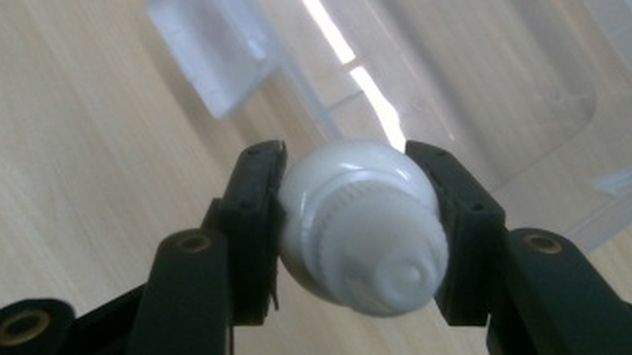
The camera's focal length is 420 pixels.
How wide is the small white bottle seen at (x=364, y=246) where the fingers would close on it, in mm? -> 30
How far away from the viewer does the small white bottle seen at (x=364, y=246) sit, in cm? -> 6.8
